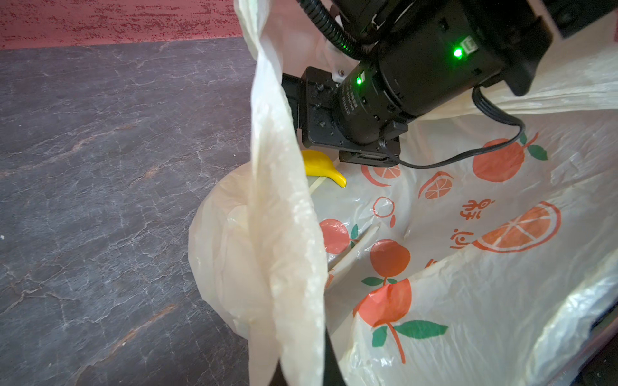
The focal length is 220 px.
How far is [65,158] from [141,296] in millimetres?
219

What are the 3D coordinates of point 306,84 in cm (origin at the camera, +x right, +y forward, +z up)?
(0.0, 18.2, 8.4)

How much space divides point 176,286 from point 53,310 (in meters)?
0.10

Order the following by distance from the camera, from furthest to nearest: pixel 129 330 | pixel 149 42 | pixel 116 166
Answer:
pixel 149 42 > pixel 116 166 > pixel 129 330

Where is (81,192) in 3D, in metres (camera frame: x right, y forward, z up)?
(-0.273, 0.262, -0.001)

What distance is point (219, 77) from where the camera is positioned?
0.42 meters

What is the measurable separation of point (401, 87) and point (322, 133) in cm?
6.9

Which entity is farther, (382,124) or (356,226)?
(356,226)

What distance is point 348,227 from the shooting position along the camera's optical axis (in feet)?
0.88

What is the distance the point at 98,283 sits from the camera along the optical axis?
21.3 centimetres

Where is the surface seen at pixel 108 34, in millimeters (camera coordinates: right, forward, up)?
(-414, 452, 306)

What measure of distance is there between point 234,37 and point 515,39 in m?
0.56

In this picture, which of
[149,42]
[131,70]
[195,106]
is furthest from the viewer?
[149,42]

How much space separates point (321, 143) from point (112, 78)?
43.8cm

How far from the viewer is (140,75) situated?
15.58 inches

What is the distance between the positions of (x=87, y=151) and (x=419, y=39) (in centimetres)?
40.2

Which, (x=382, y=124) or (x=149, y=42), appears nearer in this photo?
(x=382, y=124)

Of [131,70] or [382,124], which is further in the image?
[131,70]

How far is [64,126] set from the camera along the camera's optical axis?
313 mm

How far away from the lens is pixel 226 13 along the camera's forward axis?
0.50 meters

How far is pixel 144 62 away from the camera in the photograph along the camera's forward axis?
418mm

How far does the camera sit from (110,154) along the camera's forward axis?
29.6 cm

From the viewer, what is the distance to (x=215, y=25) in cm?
50.8
